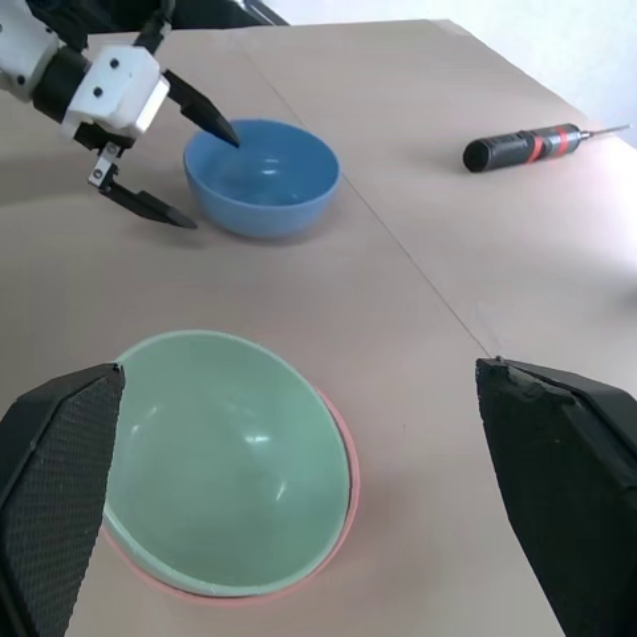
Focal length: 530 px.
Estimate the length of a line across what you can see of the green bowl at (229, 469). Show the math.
True size ≈ 12.7 cm
Endpoints: (218, 596), (241, 338)
Size in pixels = √((241 - 218)² + (596 - 338)²) = 259 px
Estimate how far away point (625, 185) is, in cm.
56.9
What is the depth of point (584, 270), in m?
0.46
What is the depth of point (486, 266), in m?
0.45
